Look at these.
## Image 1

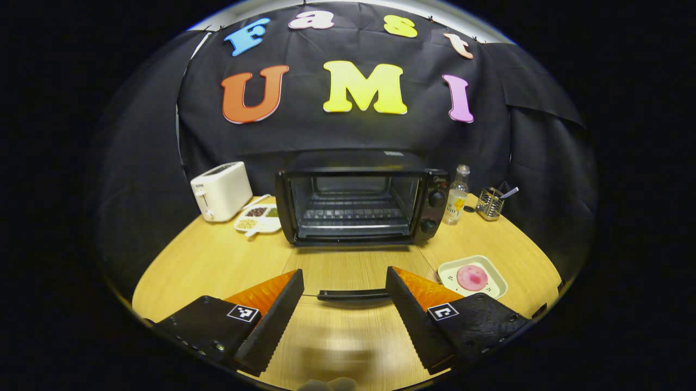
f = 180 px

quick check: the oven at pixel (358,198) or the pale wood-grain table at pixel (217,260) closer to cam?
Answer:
The pale wood-grain table
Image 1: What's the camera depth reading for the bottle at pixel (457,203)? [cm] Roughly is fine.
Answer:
39 cm
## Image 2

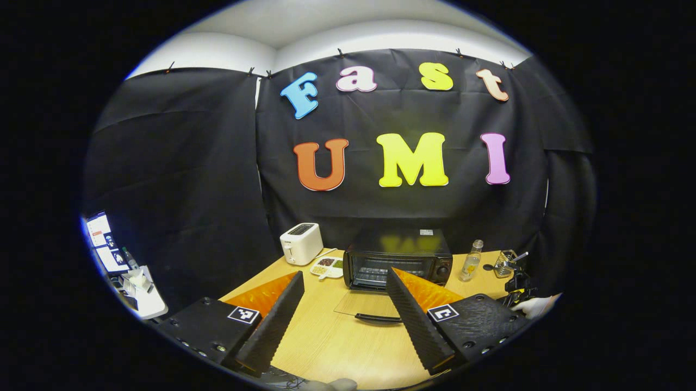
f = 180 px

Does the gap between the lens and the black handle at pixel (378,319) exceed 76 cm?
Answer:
No
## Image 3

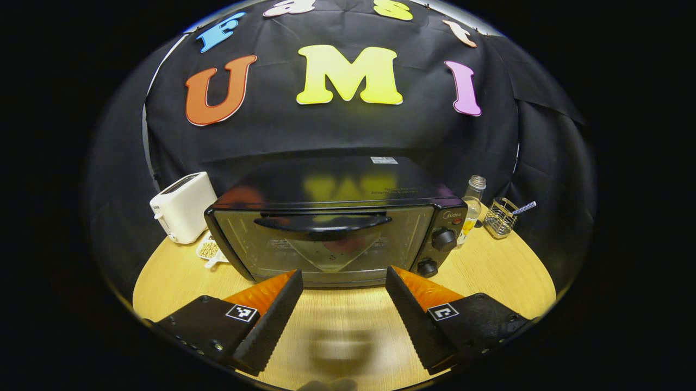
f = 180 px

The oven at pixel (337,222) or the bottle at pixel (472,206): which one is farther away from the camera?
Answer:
The bottle
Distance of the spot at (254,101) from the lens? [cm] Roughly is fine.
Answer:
39 cm
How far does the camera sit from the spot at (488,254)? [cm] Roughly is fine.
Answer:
29 cm
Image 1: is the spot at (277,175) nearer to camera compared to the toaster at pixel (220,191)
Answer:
Yes
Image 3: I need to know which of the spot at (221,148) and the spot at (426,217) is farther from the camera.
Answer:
The spot at (221,148)
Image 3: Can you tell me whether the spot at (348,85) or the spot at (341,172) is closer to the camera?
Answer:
The spot at (341,172)
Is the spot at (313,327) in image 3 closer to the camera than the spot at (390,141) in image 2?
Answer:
Yes
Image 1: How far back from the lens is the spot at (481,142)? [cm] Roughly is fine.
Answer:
62 cm
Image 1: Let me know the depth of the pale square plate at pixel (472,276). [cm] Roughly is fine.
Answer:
24 cm
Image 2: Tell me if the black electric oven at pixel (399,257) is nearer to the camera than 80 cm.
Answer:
Yes
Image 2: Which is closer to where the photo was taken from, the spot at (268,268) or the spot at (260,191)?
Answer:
The spot at (268,268)
